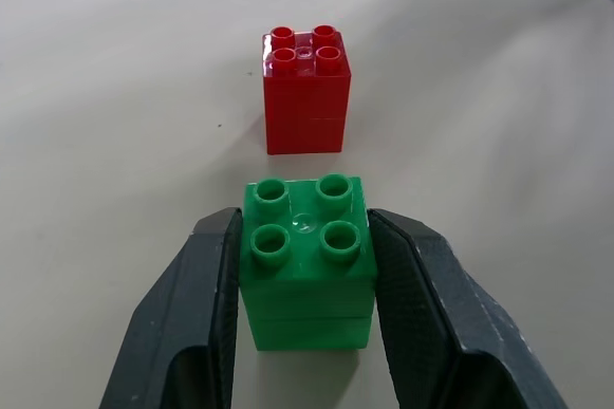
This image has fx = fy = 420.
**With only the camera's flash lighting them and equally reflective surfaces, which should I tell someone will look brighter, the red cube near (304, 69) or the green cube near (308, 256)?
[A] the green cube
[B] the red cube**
A

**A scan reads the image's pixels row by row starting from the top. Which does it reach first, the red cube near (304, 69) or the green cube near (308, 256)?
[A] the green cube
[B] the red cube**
B

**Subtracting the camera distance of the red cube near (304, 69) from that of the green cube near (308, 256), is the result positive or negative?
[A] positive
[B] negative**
B

